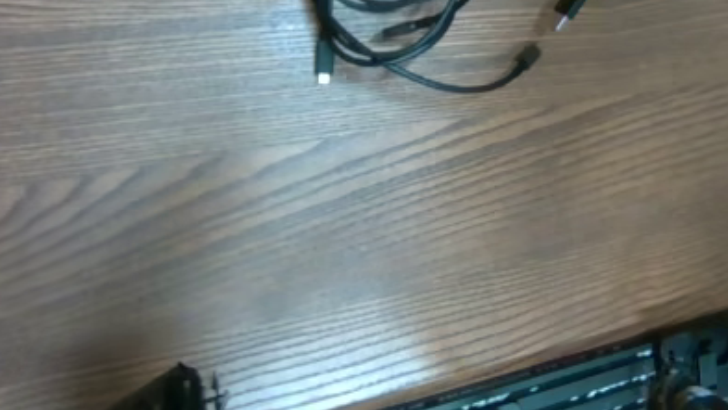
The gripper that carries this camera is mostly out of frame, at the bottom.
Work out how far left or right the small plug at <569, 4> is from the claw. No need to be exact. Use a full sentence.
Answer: The side-to-side move that centers the gripper on the small plug at <569, 4> is 10 centimeters to the right.
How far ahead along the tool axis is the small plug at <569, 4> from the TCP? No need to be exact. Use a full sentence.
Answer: Along the gripper's pointing direction, the small plug at <569, 4> lies ahead of the fingertips by 42 centimeters.
